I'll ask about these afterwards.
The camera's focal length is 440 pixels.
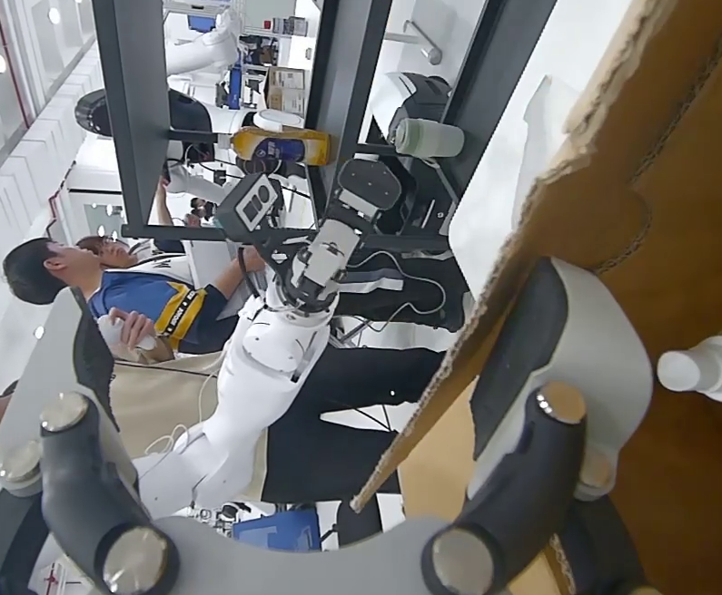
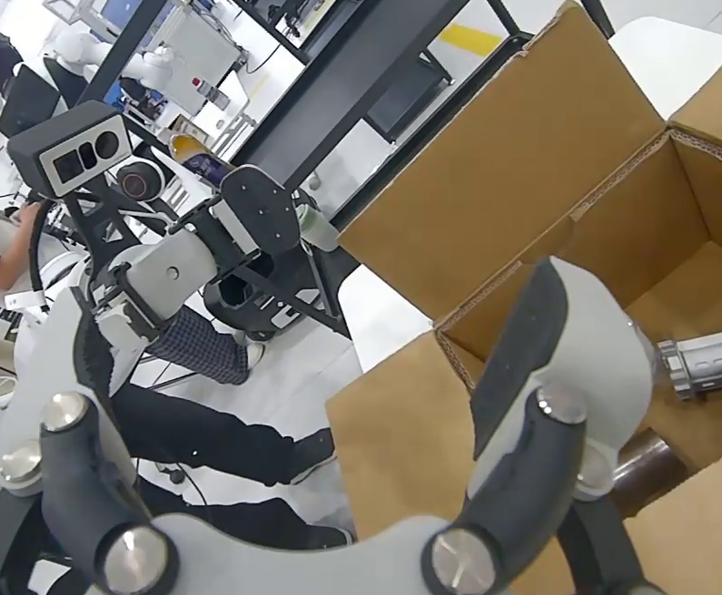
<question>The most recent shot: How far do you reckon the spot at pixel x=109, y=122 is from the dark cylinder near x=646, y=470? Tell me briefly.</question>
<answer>Roughly 45 cm.</answer>
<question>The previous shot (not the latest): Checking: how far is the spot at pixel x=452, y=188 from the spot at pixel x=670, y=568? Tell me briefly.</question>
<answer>Straight line: 85 cm.</answer>
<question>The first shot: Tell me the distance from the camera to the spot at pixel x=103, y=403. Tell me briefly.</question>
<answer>About 9 cm from the camera.</answer>
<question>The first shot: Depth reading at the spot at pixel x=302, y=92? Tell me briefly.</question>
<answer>165 cm, roughly.</answer>
